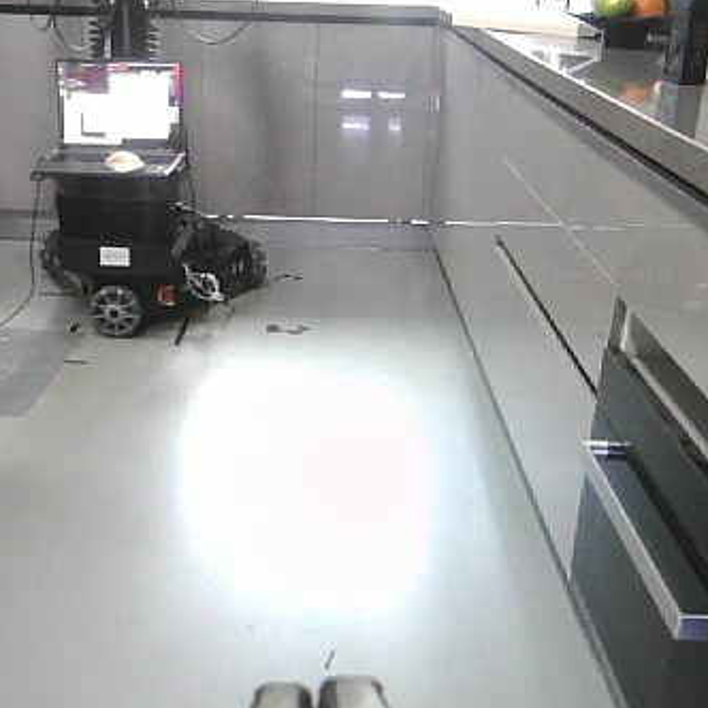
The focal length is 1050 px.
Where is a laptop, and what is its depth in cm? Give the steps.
Position in the image: (116, 105)
Edges: (60, 117), (180, 117)
Apparent span = 180 − 60 = 120 px
True span ≈ 33.1 cm
Distance = focal length × true span ÷ apparent span = 1050 × 33.1 ÷ 120 = 289.6 cm
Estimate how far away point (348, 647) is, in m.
1.69
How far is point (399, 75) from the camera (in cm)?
362.9
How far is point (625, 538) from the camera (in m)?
1.30
